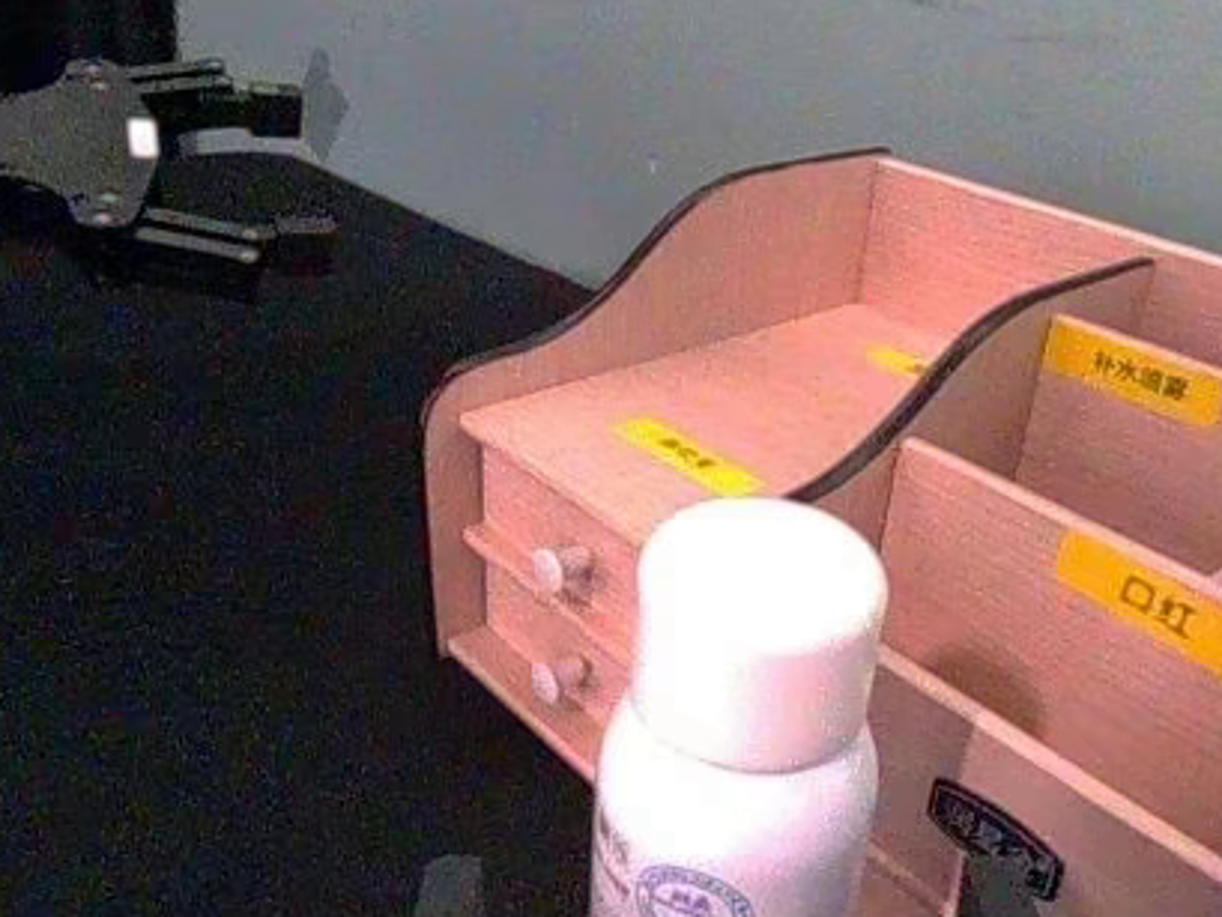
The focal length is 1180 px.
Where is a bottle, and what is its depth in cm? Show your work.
Location: (724, 855)
Edge pixels: (592, 820), (867, 832)
Apparent size = √((867 − 592)² + (832 − 820)²) = 275 px
Physical size ≈ 4.1 cm
Depth = focal length × physical size ÷ apparent size = 1180 × 4.1 ÷ 275 = 17.6 cm
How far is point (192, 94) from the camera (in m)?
0.409
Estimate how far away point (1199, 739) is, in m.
0.251
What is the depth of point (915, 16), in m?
0.474
